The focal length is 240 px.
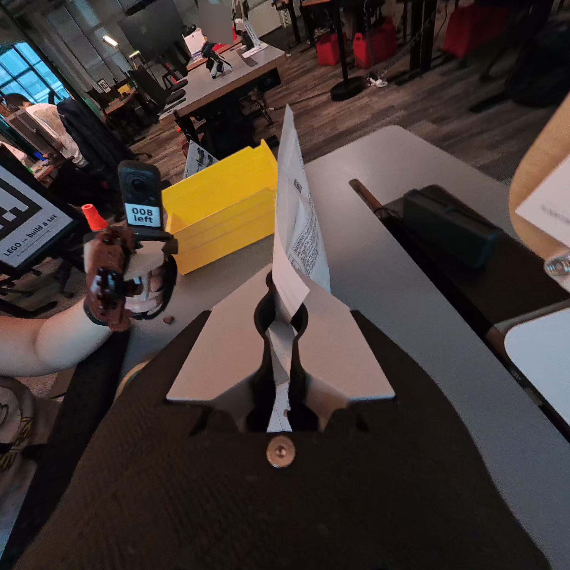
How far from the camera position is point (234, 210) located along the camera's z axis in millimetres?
424

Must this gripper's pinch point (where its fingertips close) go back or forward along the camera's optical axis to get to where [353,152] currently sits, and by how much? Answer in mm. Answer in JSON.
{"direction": "forward", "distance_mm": 419}

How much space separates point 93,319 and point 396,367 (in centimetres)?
42.6

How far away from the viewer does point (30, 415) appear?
1.325 feet

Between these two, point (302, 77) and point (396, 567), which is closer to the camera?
point (396, 567)

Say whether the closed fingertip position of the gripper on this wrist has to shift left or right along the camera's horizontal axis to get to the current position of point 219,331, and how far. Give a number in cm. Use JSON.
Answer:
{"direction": "left", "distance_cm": 2.2}

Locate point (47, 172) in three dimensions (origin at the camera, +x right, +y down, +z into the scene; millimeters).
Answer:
(-2422, -1145, 2438)

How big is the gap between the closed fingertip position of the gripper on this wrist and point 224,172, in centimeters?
50.2

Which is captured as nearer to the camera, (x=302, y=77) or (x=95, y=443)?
(x=95, y=443)

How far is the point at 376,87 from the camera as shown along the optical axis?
99.27 inches

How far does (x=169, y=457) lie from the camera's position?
0.162 feet

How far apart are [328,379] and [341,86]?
348.1 centimetres

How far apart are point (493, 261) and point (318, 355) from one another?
33.9 centimetres

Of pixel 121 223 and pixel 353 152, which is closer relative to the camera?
pixel 353 152

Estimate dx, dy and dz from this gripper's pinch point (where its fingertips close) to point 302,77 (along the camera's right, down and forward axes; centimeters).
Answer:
(26.7, -321.4, 356.9)

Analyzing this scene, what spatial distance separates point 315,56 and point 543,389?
18.805 feet

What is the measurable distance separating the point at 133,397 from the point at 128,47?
764.9 centimetres

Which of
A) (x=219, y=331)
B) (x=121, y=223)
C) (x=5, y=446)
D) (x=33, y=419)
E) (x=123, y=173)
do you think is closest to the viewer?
(x=219, y=331)

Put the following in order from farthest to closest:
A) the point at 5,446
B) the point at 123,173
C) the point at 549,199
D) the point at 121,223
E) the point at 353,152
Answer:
1. the point at 121,223
2. the point at 353,152
3. the point at 5,446
4. the point at 123,173
5. the point at 549,199

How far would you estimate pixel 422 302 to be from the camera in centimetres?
30.1

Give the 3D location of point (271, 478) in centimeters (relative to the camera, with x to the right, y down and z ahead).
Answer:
(-0.3, 3.7, 4.6)

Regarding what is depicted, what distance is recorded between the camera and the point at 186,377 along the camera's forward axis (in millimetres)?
70

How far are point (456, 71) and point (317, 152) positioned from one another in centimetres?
140.7

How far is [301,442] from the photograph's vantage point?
5.2 cm

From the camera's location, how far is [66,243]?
227.2 cm

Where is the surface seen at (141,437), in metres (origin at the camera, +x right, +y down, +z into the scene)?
(-0.034, 0.036, 0.056)

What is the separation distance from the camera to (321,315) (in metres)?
0.09
